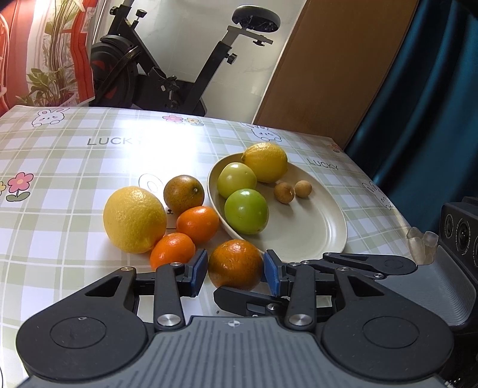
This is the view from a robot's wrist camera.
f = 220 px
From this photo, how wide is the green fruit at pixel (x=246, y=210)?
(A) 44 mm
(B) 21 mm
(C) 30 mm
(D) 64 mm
A

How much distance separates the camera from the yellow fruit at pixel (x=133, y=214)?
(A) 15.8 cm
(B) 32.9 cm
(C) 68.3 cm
A

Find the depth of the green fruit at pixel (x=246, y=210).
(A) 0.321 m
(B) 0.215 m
B

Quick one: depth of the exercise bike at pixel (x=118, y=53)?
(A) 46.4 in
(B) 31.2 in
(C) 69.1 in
B

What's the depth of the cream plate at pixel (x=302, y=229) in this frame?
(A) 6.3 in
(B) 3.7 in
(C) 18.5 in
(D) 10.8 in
D

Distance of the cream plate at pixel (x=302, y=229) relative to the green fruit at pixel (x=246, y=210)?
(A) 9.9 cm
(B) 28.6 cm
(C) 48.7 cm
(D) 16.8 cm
A

